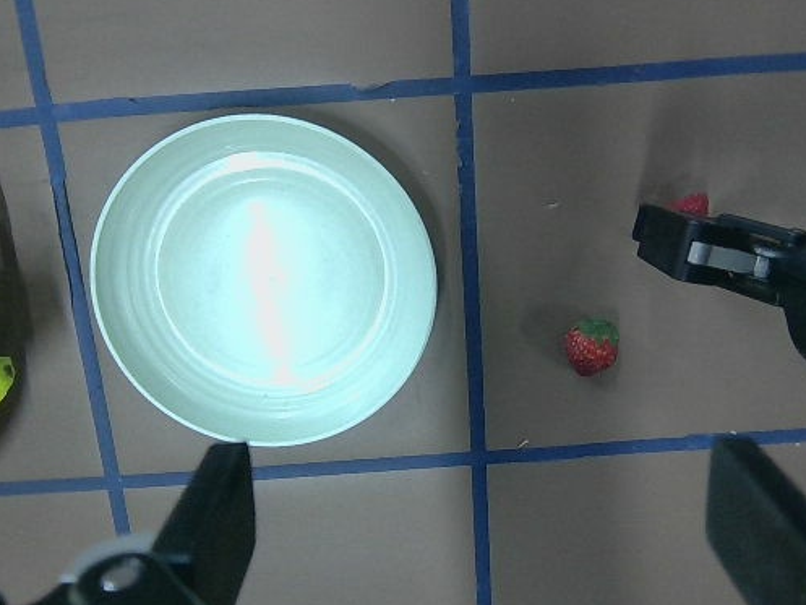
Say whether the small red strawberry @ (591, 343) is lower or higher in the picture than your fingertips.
Higher.
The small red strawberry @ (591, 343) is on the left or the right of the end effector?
Right.
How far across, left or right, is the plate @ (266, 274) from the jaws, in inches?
Left by 4.4 inches.
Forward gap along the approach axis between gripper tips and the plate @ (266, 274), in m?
0.292 metres.
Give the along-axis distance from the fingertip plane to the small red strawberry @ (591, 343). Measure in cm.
28.5 centimetres.
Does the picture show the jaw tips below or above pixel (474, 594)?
Above.
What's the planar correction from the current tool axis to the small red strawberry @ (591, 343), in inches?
Right by 3.2 inches / down by 2.5 inches.
